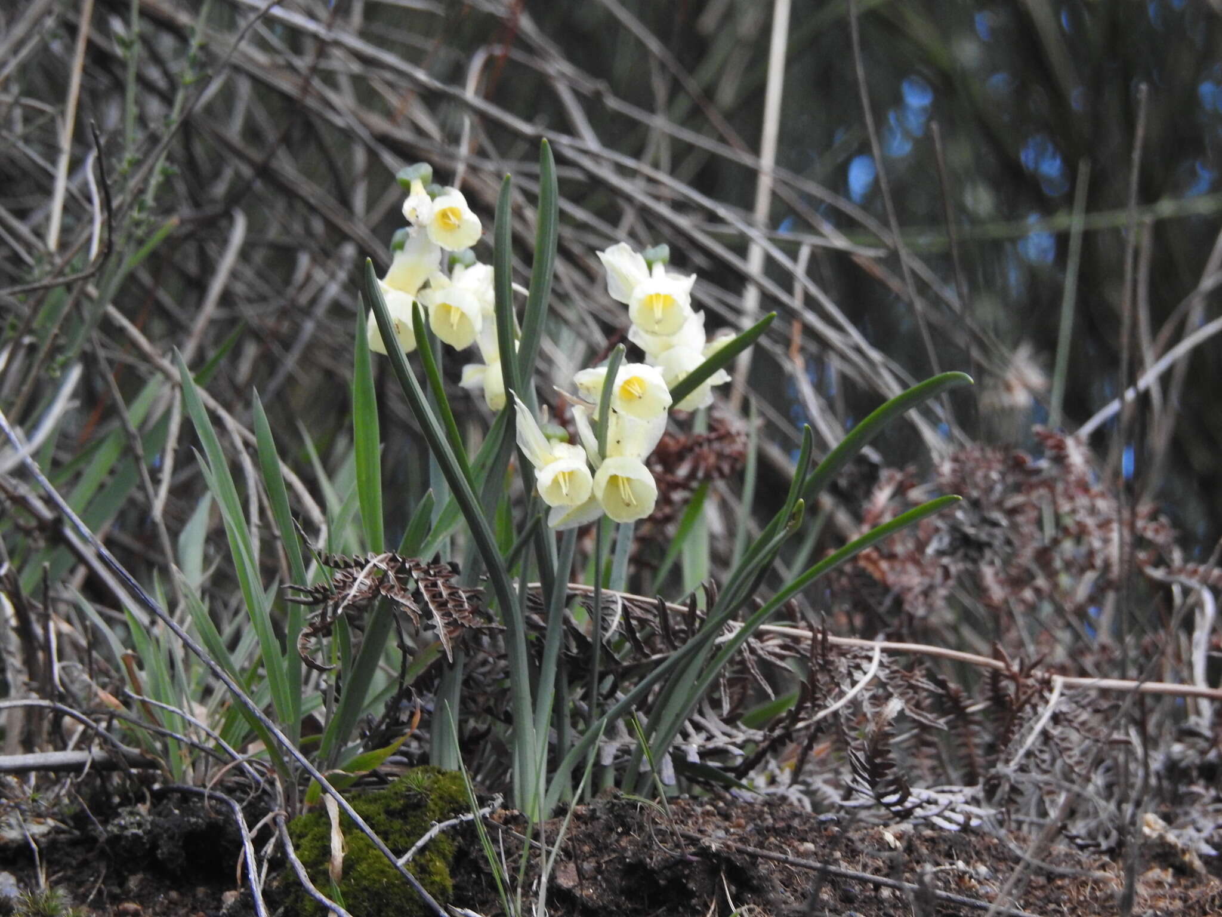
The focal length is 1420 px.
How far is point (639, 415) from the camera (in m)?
0.409
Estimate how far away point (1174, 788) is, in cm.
55.5
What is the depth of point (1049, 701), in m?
0.488
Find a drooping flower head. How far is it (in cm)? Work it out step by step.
Position in the image: (622, 464)
Opposite edges: (613, 411), (633, 521)
Size in pixels = sqrt((633 - 613)**2 + (521 - 411)**2) = 112 px
Real size ~ 3.2 cm
Depth = focal length * real size / size in pixels = 1420 * 3.2 / 112 = 40.6 cm
